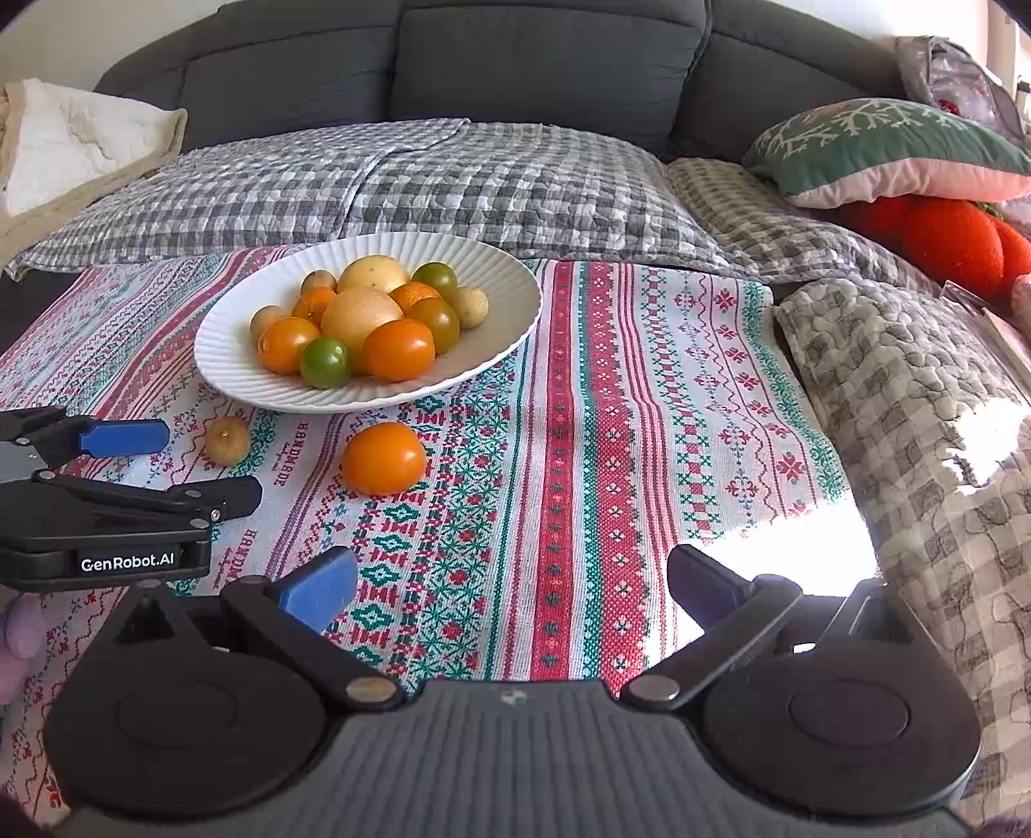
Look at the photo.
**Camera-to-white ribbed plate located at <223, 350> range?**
240 millimeters

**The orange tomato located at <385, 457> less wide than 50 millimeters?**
Yes

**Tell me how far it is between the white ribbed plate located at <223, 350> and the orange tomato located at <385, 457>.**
133 millimeters

